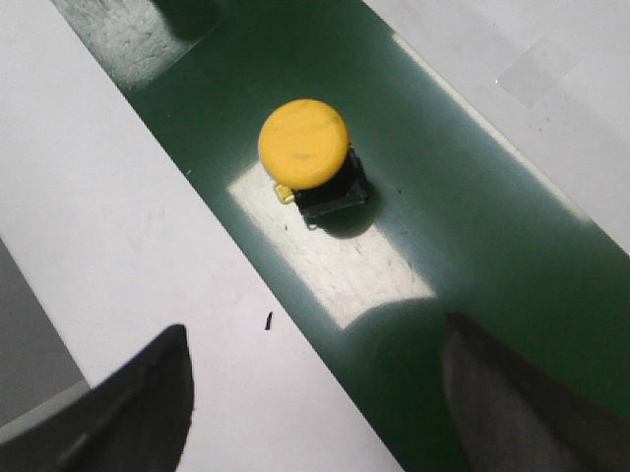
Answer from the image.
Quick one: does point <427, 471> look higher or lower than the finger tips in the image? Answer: Lower.
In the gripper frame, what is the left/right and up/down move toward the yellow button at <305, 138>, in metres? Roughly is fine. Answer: Left: 0.01 m, up: 0.04 m.
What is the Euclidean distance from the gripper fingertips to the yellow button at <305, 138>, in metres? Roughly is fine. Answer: 0.10 m.
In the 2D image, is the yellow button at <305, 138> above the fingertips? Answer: Yes.
